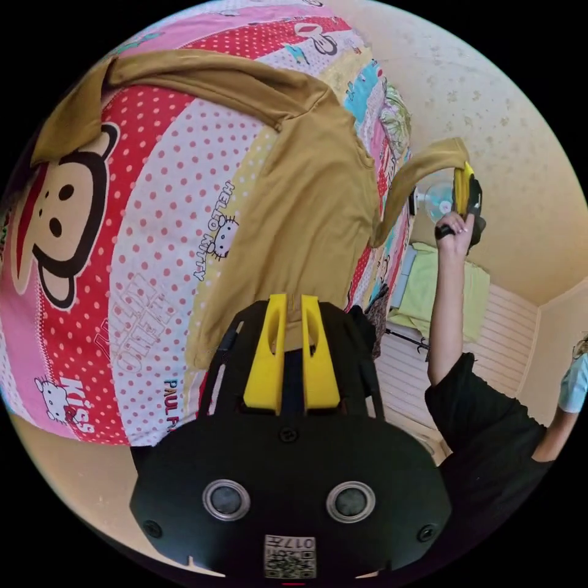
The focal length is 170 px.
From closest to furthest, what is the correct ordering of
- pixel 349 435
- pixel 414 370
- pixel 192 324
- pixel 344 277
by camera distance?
pixel 349 435 → pixel 192 324 → pixel 344 277 → pixel 414 370

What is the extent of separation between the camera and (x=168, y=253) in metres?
0.141

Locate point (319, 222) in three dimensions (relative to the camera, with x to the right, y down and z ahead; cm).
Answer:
(4.3, -14.2, 29.9)

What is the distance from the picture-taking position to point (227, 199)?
0.548 ft

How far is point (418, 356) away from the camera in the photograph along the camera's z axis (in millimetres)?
1692

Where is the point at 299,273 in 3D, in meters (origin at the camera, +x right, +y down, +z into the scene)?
(0.006, -0.045, 0.294)

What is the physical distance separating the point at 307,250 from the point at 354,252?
0.596ft

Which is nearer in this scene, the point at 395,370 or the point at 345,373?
the point at 345,373

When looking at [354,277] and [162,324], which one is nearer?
[162,324]

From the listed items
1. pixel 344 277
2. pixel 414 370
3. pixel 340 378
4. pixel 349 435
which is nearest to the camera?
pixel 349 435

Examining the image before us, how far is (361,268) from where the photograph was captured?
1.674 ft

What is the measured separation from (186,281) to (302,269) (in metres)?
0.192

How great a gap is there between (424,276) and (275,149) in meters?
1.880

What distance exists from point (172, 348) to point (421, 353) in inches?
87.83

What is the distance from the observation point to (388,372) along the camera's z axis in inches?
74.35

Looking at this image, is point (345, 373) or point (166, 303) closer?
point (345, 373)

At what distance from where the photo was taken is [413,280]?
5.057 feet

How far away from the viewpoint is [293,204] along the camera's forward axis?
0.222 meters

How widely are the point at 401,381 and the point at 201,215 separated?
7.864ft

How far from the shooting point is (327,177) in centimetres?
26.7

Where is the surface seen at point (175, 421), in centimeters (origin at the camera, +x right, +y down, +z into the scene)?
(-17.7, 17.9, 17.7)

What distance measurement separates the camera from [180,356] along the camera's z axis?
7.09 inches

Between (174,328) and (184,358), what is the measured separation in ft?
0.148
